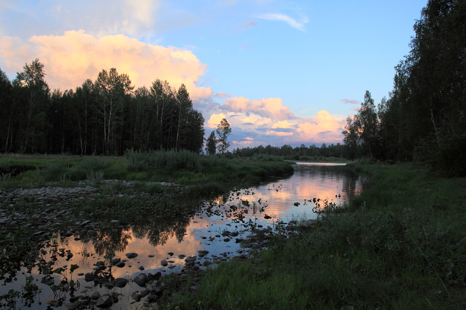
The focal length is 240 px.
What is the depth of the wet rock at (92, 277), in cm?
486.7
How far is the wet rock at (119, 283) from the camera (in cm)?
470.7
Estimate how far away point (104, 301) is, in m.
4.020
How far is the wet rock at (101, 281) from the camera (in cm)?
473.4
